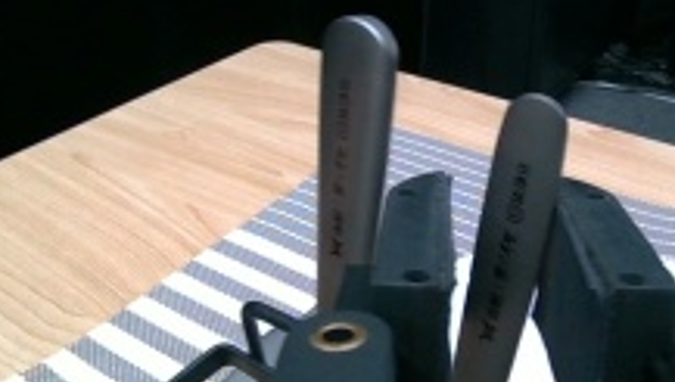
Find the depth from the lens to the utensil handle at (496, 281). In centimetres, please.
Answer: 8.7 centimetres
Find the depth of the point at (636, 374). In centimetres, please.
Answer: 7.0 centimetres
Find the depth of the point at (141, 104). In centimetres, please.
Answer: 56.1 centimetres
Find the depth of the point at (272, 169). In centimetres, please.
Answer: 46.6 centimetres
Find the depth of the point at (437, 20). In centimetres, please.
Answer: 151.2 centimetres
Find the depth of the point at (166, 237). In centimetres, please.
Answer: 41.2 centimetres
